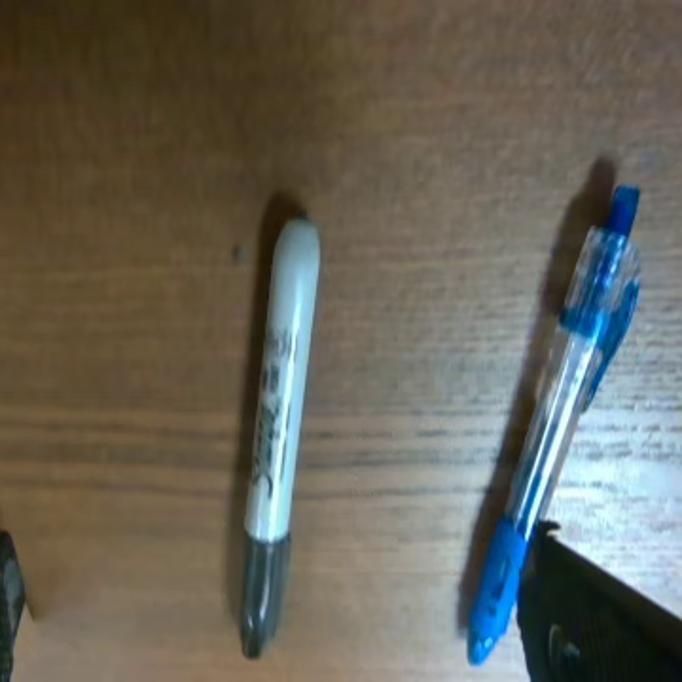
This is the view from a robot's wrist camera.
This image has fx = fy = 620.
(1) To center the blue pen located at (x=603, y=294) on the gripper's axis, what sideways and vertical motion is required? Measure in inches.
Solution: 3.0 inches to the right, 0.9 inches up
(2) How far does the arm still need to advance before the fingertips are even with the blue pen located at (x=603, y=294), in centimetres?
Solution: 6.0 centimetres
